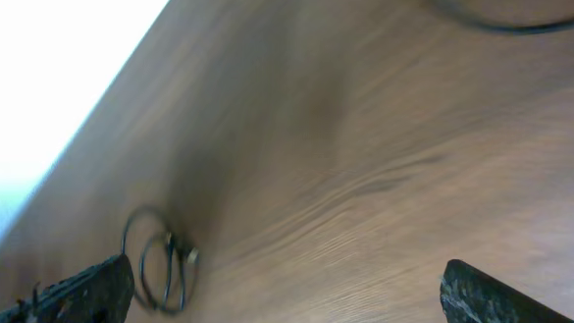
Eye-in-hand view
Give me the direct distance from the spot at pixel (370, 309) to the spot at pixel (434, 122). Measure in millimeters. approx. 189 mm
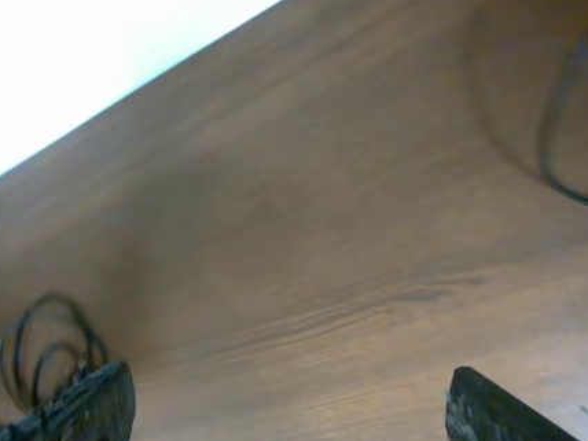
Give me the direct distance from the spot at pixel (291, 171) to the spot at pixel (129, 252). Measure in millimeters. approx. 262 mm
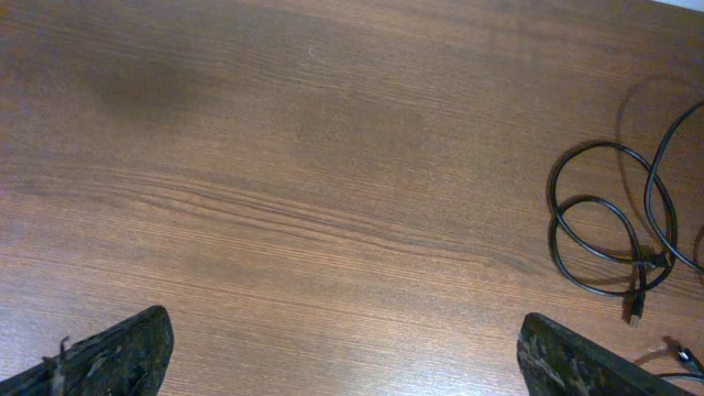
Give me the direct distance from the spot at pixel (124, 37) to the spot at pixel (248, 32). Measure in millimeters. approx. 141 mm
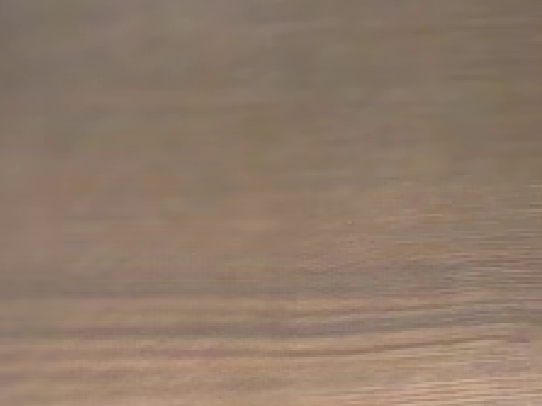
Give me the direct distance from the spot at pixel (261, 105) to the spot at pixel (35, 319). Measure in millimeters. approx. 156 mm
